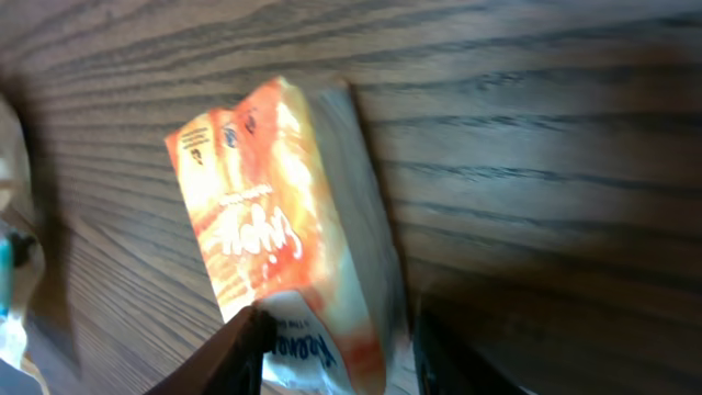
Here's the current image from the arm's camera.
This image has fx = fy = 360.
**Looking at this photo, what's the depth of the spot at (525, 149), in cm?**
about 7.5 cm

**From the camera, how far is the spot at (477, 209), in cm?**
about 8.2 cm

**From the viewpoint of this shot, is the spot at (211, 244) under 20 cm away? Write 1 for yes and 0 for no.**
1

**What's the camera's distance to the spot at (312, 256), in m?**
about 0.076 m

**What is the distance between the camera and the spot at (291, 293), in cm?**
about 8.1 cm

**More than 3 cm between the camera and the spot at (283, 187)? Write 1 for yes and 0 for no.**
1

